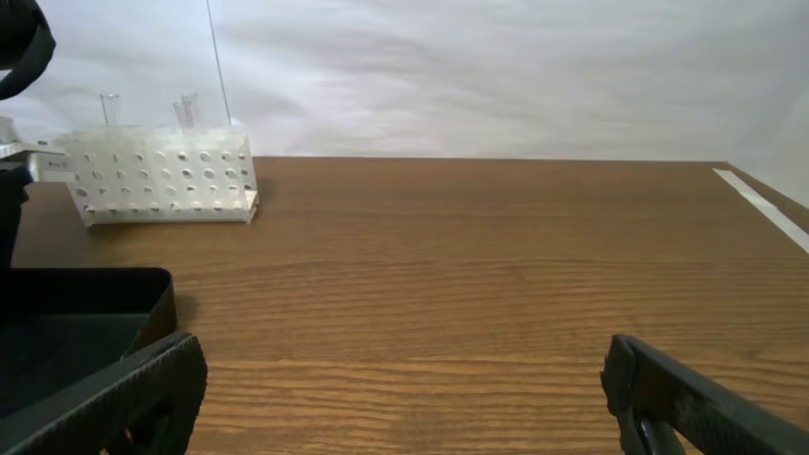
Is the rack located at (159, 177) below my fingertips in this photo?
No.
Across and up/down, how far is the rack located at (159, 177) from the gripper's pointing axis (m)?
Move the gripper 0.253 m left and 0.076 m down.
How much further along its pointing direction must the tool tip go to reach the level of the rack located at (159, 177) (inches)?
Roughly 12.5 in ahead of the tips.
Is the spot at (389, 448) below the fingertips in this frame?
Yes.
